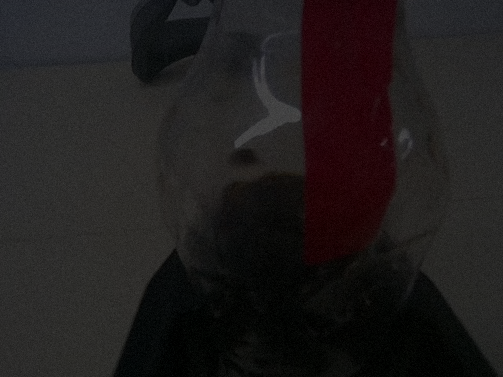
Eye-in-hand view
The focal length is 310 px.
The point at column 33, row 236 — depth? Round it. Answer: Estimated at 19 centimetres.
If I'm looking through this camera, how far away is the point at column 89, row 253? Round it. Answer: About 18 centimetres from the camera.
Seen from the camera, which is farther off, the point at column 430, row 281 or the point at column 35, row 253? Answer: The point at column 35, row 253, I'd say.
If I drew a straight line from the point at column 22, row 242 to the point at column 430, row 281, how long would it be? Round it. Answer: approx 22 centimetres
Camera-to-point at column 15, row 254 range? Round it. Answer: Close to 18 centimetres.
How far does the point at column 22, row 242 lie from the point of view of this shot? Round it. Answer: 19 centimetres.
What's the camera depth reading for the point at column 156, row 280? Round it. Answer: It's roughly 7 centimetres from the lens.
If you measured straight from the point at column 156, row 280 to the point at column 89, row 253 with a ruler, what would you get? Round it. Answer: 13 centimetres
